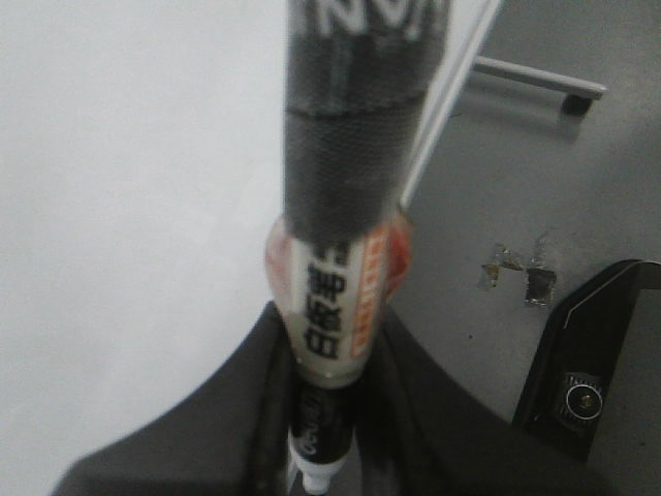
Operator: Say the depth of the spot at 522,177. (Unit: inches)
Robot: Depth: 43.0 in.
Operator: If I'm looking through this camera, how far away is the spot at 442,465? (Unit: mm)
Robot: 61 mm from the camera.
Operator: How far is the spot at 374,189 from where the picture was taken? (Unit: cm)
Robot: Approximately 7.2 cm.
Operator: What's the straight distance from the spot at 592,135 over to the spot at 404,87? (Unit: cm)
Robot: Approximately 119.1 cm.
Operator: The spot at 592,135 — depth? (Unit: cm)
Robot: That's 110.2 cm.
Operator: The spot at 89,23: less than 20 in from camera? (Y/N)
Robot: Y
